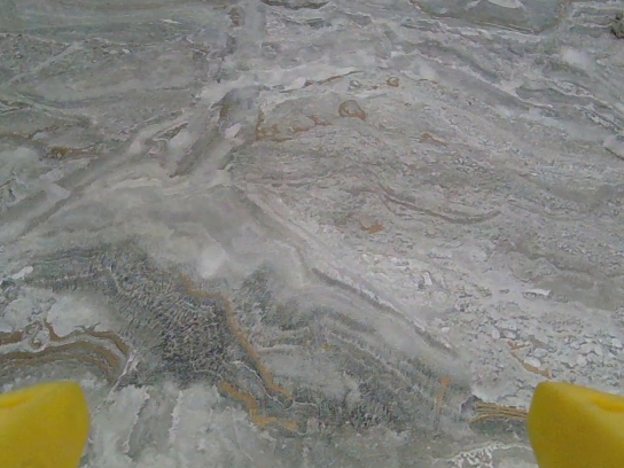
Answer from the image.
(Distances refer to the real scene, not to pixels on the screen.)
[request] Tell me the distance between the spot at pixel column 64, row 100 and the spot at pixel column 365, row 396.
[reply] 21.2 centimetres
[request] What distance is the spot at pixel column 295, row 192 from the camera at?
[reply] 19.7 centimetres
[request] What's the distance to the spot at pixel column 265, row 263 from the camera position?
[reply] 17.6 centimetres
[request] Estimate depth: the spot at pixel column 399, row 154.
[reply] 21.3 centimetres
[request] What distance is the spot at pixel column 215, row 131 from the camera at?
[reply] 22.0 centimetres
